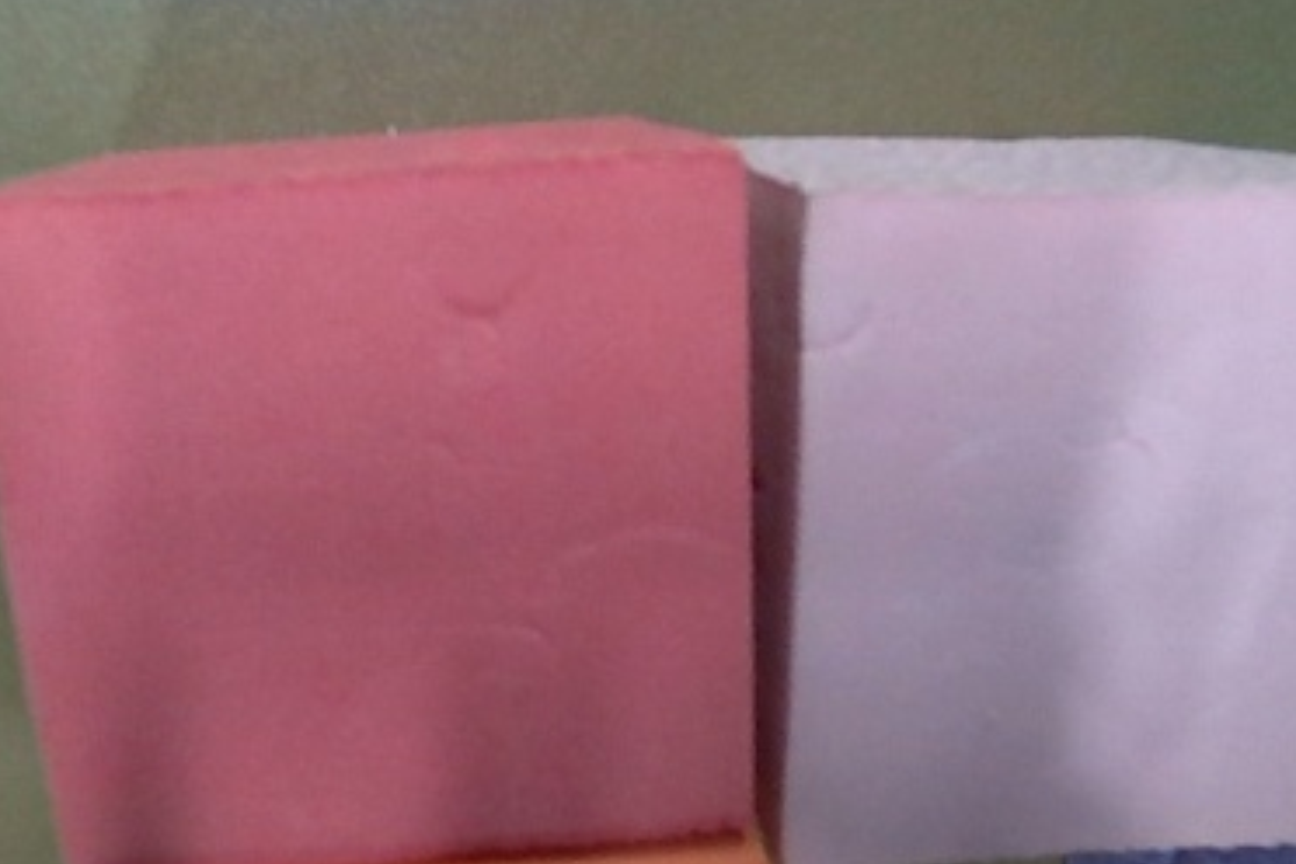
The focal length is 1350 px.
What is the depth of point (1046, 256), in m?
0.106
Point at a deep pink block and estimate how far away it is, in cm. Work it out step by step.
Position in the image: (364, 426)
Opposite edges: (2, 537), (747, 463)
Apparent size = sqrt((747 - 2)^2 + (537 - 463)^2) = 749 px
Actual size: about 5.9 cm
Distance from the camera = focal length * actual size / apparent size = 1350 * 5.9 / 749 = 10.6 cm
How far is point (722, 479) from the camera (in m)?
0.109
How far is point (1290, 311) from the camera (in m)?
0.110
